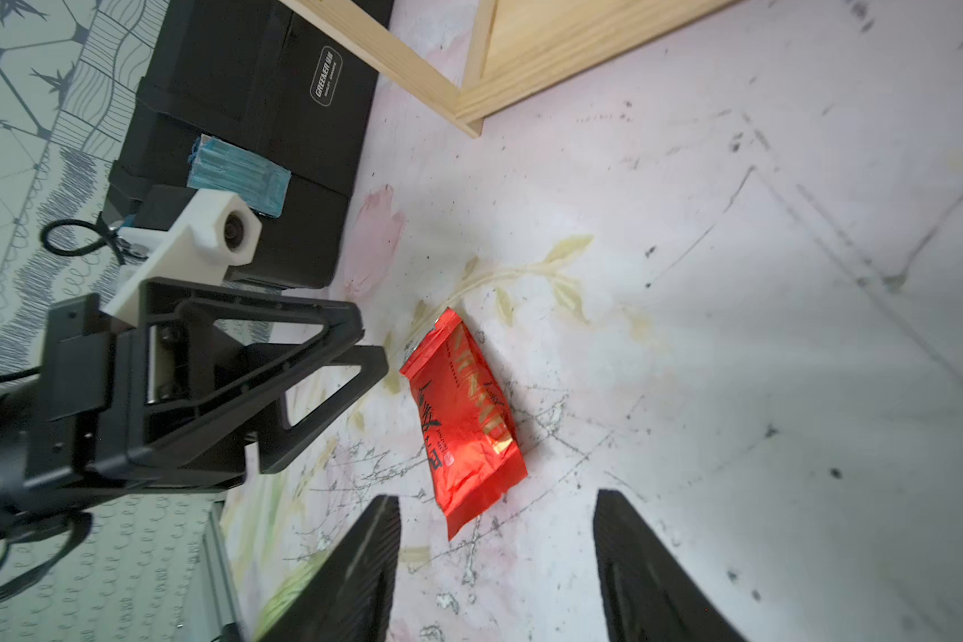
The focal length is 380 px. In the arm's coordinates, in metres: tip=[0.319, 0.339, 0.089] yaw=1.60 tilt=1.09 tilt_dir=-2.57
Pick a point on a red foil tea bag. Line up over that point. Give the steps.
Red foil tea bag: pixel (466, 418)
Going straight down, the gripper lands at: (629, 499)
Gap right in the picture ≈ -0.070 m
Gap up in the picture ≈ 0.031 m
Picture right, in the arm's axes = (cos(yaw), sin(yaw)) = (cos(1.60), sin(1.60)) = (-0.029, 1.000)
Picture up, in the arm's axes = (-sin(yaw), cos(yaw)) = (-1.000, -0.029)
Move = gap right × picture right + gap up × picture up = -0.070 × (-0.029, 1.000) + 0.031 × (-1.000, -0.029) = (-0.029, -0.071) m
Target = tip + move = (0.319, 0.339) + (-0.029, -0.071) = (0.290, 0.268) m
Length of the move = √((-0.029)² + (-0.071)²) = 0.077 m
Lined up to begin with (within 0.02 m)? 0.077 ≥ 0.02, so no
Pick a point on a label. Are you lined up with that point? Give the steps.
Label: pixel (327, 72)
Going straight down, the gripper lands at: (629, 499)
Gap right in the picture ≈ -0.244 m
Gap up in the picture ≈ 0.363 m
Picture right, in the arm's axes = (cos(yaw), sin(yaw)) = (cos(1.60), sin(1.60)) = (-0.029, 1.000)
Picture up, in the arm's axes = (-sin(yaw), cos(yaw)) = (-1.000, -0.029)
Move = gap right × picture right + gap up × picture up = -0.244 × (-0.029, 1.000) + 0.363 × (-1.000, -0.029) = (-0.356, -0.255) m
Target = tip + move = (0.319, 0.339) + (-0.356, -0.255) = (-0.037, 0.084) m
Length of the move = √((-0.356)² + (-0.255)²) = 0.438 m
Lined up (within 0.02 m)? 0.438 ≥ 0.02, so no
